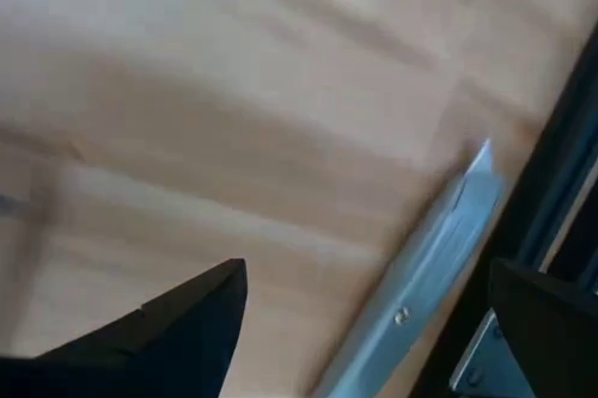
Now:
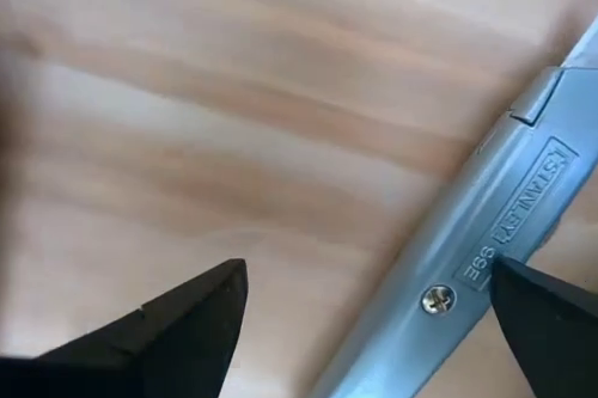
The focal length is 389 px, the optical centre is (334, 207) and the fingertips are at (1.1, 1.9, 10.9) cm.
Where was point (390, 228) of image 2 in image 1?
[357, 284]
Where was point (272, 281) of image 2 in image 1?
[271, 322]
